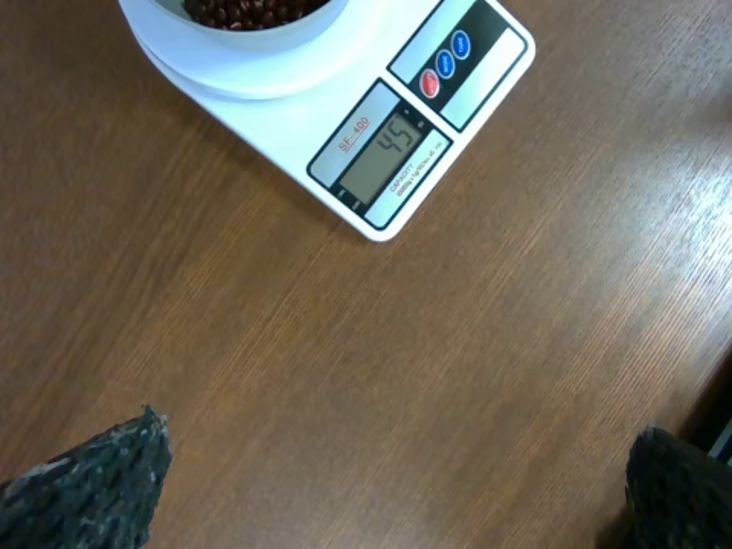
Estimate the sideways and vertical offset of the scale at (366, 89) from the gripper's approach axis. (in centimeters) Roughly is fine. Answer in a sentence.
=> To center the scale at (366, 89) on the tool axis, the gripper moves 2 cm left and 4 cm up.
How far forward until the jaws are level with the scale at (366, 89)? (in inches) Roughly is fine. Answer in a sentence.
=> For the fingertips to be even with the scale at (366, 89), the arm must advance 9 in.
